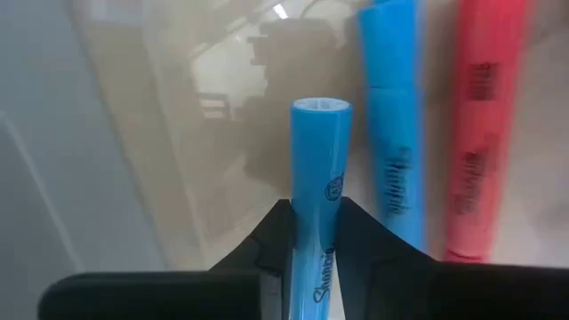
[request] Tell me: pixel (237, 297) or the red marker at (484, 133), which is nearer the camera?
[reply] pixel (237, 297)
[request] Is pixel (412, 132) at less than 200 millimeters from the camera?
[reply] yes
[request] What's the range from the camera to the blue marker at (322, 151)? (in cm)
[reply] 8.4 centimeters
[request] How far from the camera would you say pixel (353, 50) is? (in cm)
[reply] 10.3 centimeters
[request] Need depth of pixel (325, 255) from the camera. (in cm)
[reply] 9.7 centimeters
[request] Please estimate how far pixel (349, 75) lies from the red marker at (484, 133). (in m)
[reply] 0.049 meters
